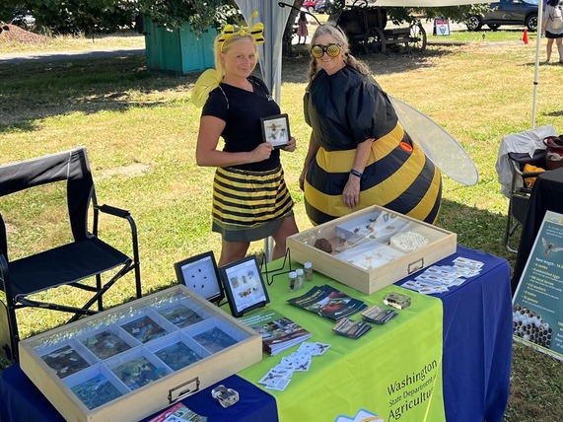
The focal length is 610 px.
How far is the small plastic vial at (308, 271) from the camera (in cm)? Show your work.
Opposite edges: (306, 262), (309, 281)
Actual span ≈ 7.8 cm
Span in pixels = √((309 − 306)² + (281 − 262)²) = 19 px
Depth = focal length × actual span / span in pixels = 610 × 7.8 / 19 = 250.4 cm
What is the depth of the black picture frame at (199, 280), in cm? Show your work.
Opposite edges: (202, 253), (217, 303)
Actual span ≈ 19.3 cm
Span in pixels = √((217 − 202)² + (303 − 253)²) = 52 px
Depth = focal length × actual span / span in pixels = 610 × 19.3 / 52 = 226.4 cm
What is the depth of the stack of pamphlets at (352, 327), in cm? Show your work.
Opposite edges: (335, 324), (368, 331)
Actual span ≈ 11.3 cm
Span in pixels = √((368 − 335)² + (331 − 324)²) = 34 px
Depth = focal length × actual span / span in pixels = 610 × 11.3 / 34 = 202.7 cm
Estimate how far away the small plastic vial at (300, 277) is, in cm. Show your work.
Opposite edges: (299, 268), (300, 289)
Actual span ≈ 8.2 cm
Span in pixels = √((300 − 299)² + (289 − 268)²) = 21 px
Depth = focal length × actual span / span in pixels = 610 × 8.2 / 21 = 238.2 cm
